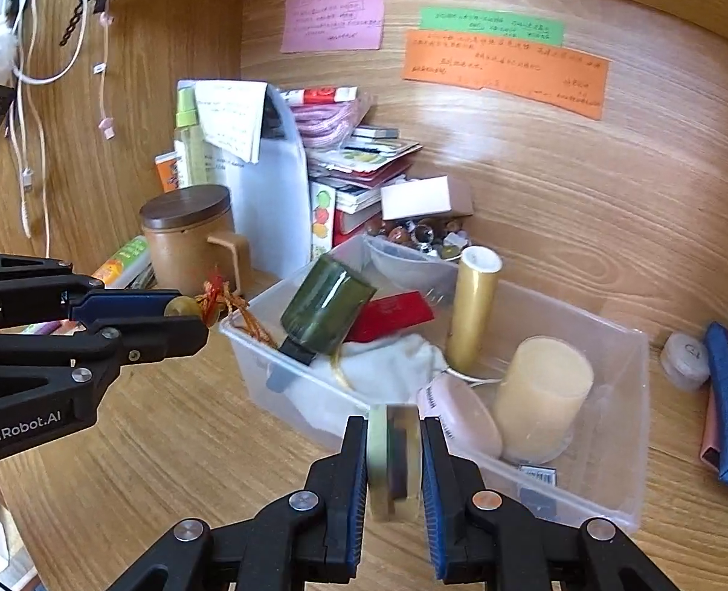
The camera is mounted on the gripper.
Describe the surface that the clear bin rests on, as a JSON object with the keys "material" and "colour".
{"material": "wood or wood-look", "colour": "light brown"}

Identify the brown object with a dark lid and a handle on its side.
It is a lidded mug.

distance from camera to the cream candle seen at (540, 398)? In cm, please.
18.9 cm.

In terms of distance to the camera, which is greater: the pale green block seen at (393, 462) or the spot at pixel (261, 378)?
The spot at pixel (261, 378).

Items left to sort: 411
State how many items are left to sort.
411 items

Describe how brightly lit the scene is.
Well lit and fairly bright

